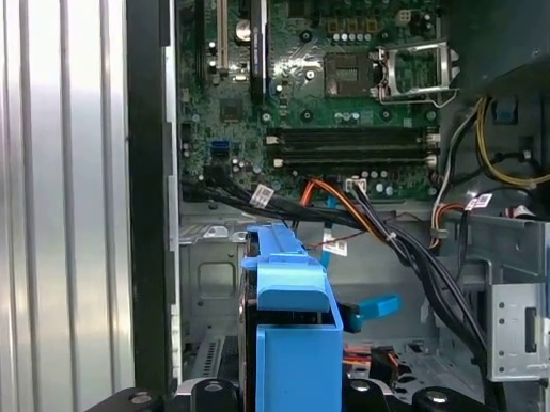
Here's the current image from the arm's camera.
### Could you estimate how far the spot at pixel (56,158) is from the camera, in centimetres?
40.6

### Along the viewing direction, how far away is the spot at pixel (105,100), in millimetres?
407

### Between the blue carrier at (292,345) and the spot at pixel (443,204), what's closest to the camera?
blue carrier at (292,345)

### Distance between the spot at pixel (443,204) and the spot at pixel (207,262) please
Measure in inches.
9.0

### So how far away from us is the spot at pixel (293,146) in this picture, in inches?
15.4

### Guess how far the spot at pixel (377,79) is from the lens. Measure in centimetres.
40.1

